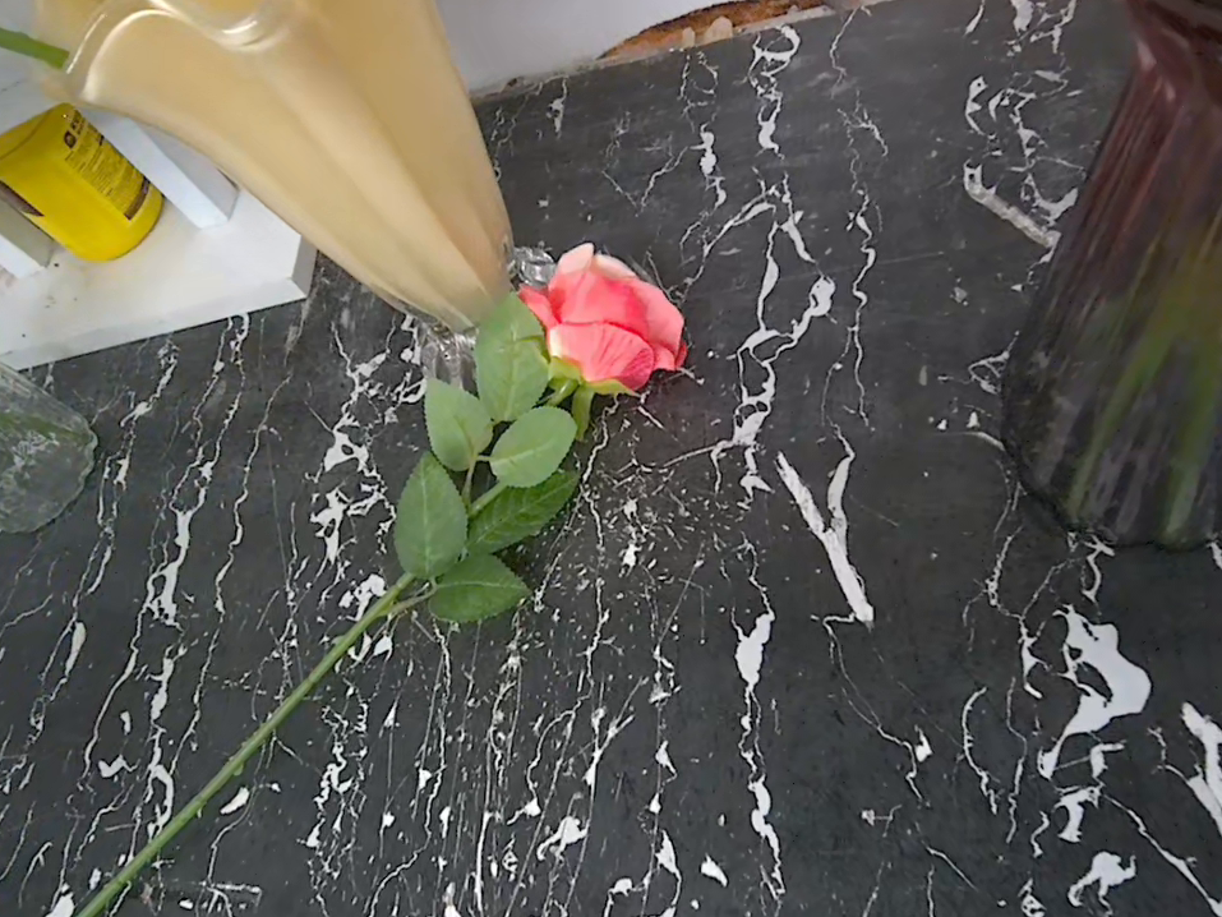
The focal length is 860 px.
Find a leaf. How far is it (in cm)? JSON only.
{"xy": [430, 522], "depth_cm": 39.5}
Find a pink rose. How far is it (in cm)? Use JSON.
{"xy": [609, 321], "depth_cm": 38.8}
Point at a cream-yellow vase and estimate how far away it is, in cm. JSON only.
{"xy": [175, 23], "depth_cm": 24.8}
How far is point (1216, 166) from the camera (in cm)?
19.3
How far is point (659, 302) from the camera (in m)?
0.391
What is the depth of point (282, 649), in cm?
42.3
